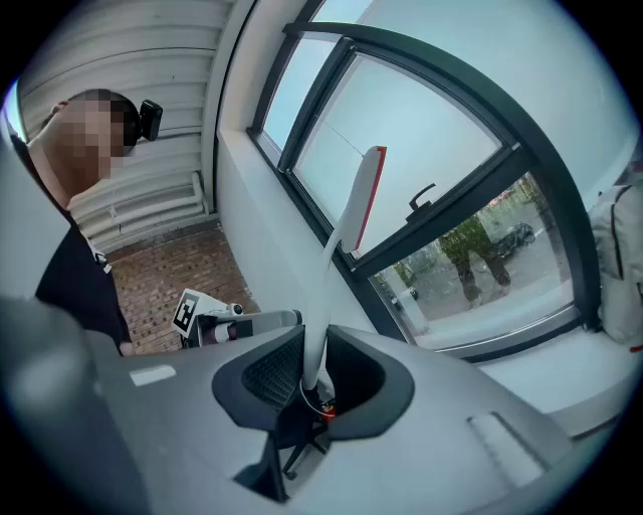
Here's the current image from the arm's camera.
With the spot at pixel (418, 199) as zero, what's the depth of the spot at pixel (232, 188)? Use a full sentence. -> Measured from the camera, the spot at pixel (232, 188) sits behind the spot at pixel (418, 199) by 17.8 inches.
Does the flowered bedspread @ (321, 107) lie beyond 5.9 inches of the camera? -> I can't spot any flowered bedspread.
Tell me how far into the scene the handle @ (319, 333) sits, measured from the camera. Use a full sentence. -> The distance between the lens and the handle @ (319, 333) is 3.8 inches.
